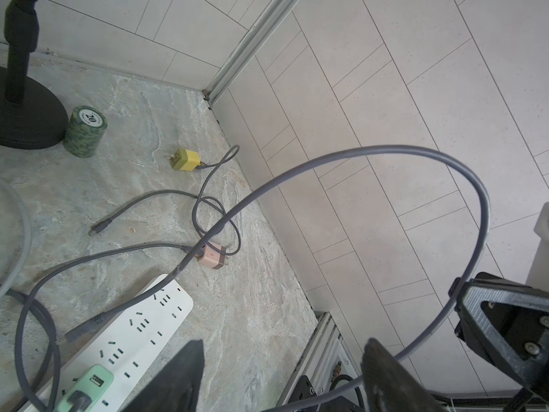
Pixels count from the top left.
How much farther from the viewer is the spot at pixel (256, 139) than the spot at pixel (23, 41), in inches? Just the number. 16.7
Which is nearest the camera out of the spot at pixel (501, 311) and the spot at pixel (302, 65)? spot at pixel (501, 311)
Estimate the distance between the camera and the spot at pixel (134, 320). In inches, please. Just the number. 12.0
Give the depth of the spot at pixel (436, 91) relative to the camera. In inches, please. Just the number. 18.2
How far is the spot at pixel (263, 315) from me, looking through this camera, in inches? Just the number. 19.7
